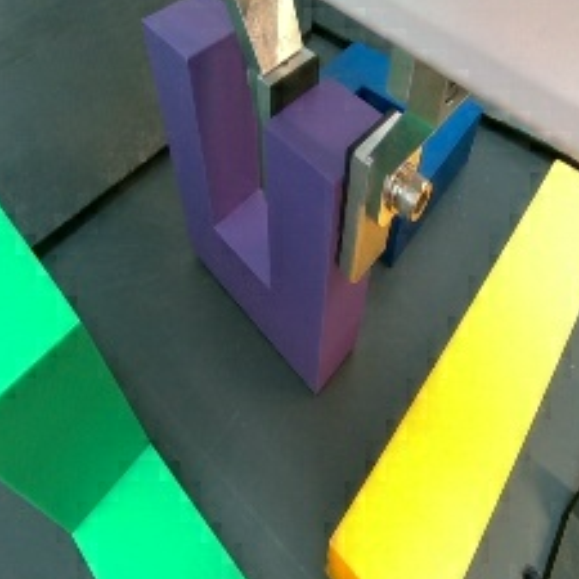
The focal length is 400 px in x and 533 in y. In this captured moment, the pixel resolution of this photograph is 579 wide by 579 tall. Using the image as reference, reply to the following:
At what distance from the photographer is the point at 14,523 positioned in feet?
0.549

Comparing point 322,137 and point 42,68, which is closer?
point 322,137

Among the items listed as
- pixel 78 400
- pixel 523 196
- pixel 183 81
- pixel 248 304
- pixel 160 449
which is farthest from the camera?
pixel 523 196

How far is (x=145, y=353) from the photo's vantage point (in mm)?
206

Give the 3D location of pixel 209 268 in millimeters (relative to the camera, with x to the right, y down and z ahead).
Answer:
(-45, -9, 227)

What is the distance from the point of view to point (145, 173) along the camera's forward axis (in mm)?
273

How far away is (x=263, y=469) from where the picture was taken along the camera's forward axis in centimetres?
17.7

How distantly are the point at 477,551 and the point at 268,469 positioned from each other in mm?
89

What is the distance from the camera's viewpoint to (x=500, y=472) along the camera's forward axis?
138mm

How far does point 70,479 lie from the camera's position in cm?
11.3

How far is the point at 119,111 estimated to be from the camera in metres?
0.260

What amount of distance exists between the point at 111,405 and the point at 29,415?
0.076ft

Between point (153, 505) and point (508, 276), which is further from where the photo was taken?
point (508, 276)

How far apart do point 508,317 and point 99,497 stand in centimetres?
16.4

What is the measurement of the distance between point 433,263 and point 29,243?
0.232 metres

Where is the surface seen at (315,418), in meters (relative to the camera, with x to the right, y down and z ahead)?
(0.012, 0.045, 0.188)

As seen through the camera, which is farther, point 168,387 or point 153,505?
point 168,387

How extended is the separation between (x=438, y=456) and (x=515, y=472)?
6.0cm

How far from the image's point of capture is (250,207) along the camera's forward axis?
212 mm

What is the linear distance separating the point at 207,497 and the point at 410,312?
0.124 metres

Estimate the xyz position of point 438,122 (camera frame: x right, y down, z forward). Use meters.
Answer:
(0.039, -0.033, 0.105)

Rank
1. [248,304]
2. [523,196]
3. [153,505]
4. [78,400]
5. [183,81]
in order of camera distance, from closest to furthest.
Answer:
[78,400]
[153,505]
[183,81]
[248,304]
[523,196]

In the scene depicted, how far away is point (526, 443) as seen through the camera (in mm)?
180
